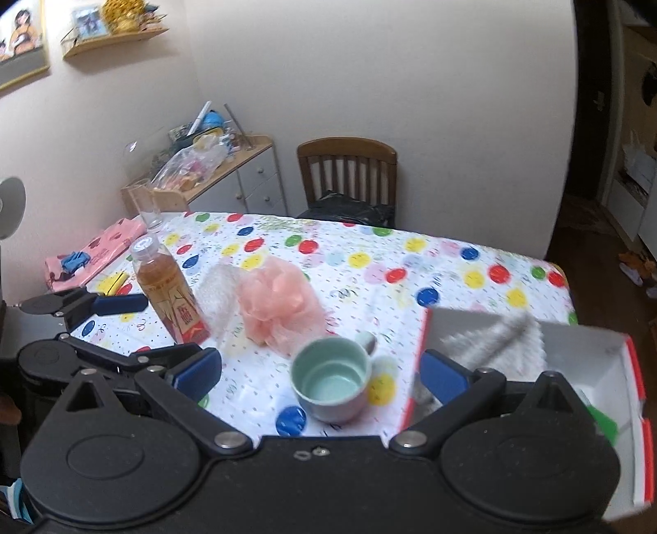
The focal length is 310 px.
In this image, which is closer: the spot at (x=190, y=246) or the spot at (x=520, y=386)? the spot at (x=520, y=386)
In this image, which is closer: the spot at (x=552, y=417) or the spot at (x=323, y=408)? the spot at (x=552, y=417)
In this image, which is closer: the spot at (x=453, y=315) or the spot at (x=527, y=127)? the spot at (x=453, y=315)
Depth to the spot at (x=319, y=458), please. approximately 5.6 cm
